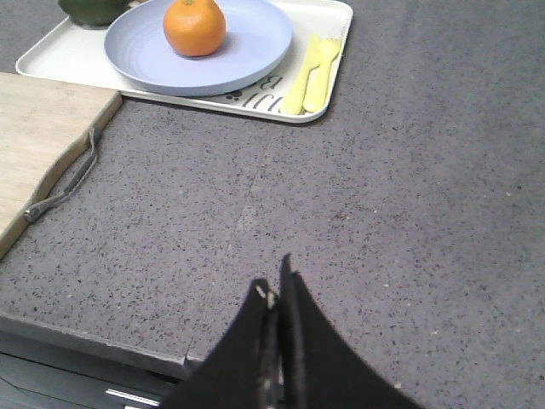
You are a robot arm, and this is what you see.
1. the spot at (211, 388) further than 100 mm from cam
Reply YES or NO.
NO
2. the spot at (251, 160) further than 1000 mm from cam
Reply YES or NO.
NO
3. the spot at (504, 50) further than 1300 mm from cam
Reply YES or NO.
NO
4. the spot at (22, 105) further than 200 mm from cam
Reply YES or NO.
YES
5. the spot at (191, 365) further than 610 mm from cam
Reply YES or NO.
NO
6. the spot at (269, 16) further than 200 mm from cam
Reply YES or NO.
YES
